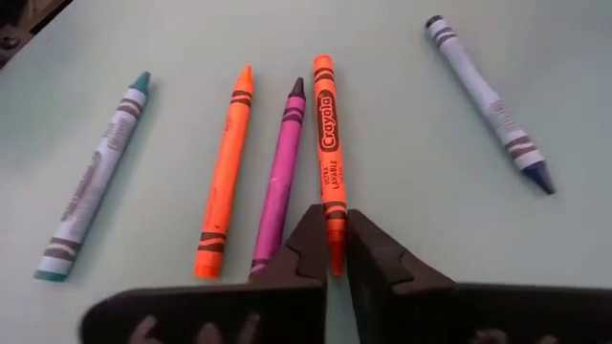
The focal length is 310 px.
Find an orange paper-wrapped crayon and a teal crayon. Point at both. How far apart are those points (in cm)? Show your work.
Orange paper-wrapped crayon: at (327, 162), depth ≈ 11.0 cm
Teal crayon: at (94, 179), depth ≈ 11.7 cm
Offset across the image ≈ 8.9 cm
Depth offset = 11.7 − 11.0 = 0.7 cm
Straight-line distance = √(offset across the image² + depth offset²) = √(8.9² + 0.7²) = 8.9 cm
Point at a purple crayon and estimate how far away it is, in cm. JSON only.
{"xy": [279, 182], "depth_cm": 10.9}
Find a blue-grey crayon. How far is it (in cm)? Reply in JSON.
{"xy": [488, 100], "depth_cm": 11.1}
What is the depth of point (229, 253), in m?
0.109
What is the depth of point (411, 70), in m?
0.127
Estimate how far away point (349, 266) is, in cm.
9.3
